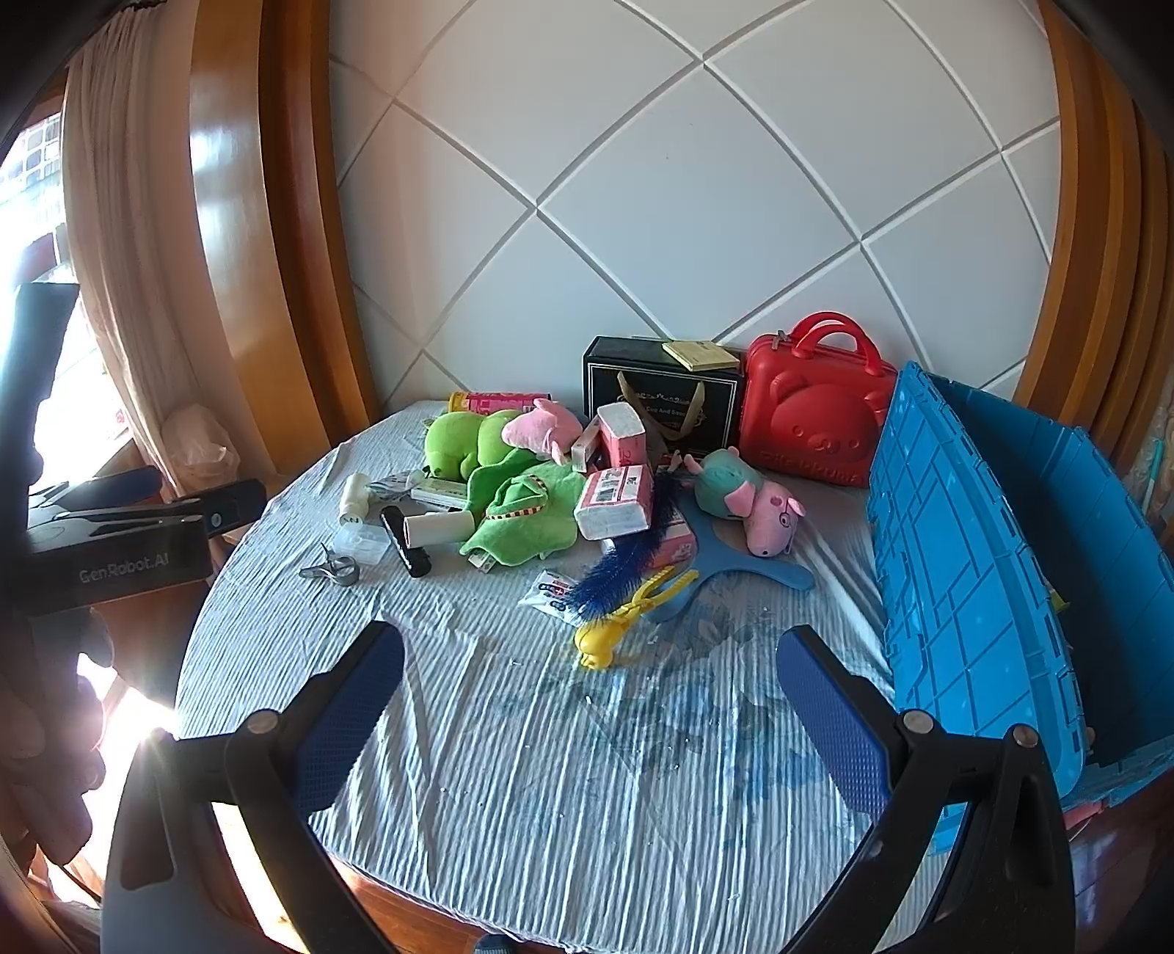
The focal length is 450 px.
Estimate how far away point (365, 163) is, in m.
0.684
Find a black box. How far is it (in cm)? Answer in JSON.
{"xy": [666, 389], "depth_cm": 76.0}
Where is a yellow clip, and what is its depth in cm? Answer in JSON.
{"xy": [596, 637], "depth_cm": 49.8}
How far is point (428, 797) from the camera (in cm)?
38.4
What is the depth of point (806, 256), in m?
0.658
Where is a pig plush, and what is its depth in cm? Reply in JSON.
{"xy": [772, 521], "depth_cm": 62.7}
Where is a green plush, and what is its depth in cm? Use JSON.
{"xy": [462, 442], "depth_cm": 75.6}
